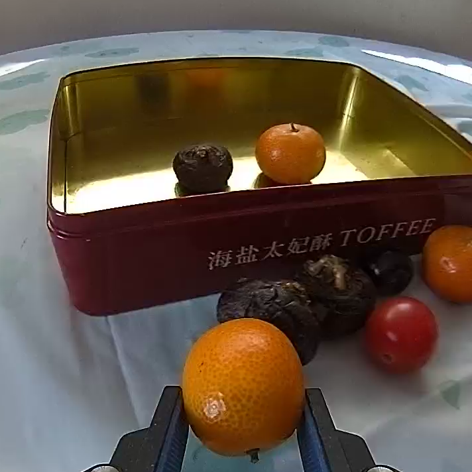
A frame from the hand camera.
<question>Looking from the dark wrinkled fruit @ [203, 168] in the image, is the small round orange citrus fruit @ [244, 383] up or down?</question>
<answer>down</answer>
<question>Does the small round orange citrus fruit @ [244, 383] measure less than 1 cm in width?</question>
<answer>no</answer>
<question>Can you tell whether the dark wrinkled fruit @ [203, 168] is farther from the camera or closer to it than the small round orange citrus fruit @ [244, 383]?</question>
<answer>farther</answer>
<question>With the gripper camera fixed, should the red cherry tomato @ [402, 326] be shifted right or left to centre it horizontally?</question>
<answer>left</answer>
